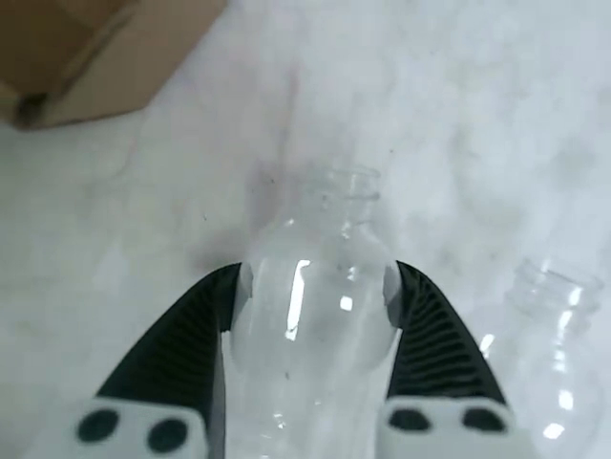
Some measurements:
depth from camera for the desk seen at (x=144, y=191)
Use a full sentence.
The desk seen at (x=144, y=191) sits 12.1 centimetres from the camera.

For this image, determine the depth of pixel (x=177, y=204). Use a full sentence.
Relative to the camera, pixel (x=177, y=204) sits at a depth of 12.2 centimetres.

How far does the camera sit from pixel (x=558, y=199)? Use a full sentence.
Relative to the camera, pixel (x=558, y=199) sits at a depth of 11.9 centimetres.

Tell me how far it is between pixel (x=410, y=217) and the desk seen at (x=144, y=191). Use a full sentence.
Going straight from pixel (x=410, y=217) to the desk seen at (x=144, y=191) covers 7.5 centimetres.

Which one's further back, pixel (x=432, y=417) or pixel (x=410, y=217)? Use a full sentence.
Of the two, pixel (x=432, y=417) and pixel (x=410, y=217), the farther is pixel (x=410, y=217).

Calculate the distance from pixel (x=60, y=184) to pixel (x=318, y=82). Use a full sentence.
In the real scene, pixel (x=60, y=184) and pixel (x=318, y=82) are separated by 7.6 centimetres, point to point.

